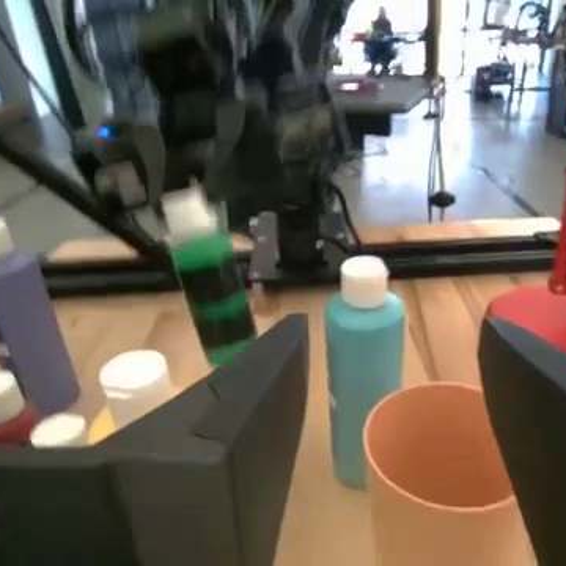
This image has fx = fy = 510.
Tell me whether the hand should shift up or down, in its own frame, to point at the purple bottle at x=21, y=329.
down
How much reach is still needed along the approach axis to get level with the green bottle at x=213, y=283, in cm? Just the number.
16.9
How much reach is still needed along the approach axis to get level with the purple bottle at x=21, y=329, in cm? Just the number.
25.5
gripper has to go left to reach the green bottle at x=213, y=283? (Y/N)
Y
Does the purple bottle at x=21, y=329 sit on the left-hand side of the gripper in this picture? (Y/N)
Y
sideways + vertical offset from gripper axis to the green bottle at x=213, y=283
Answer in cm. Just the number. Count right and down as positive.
[-8.9, 4.3]
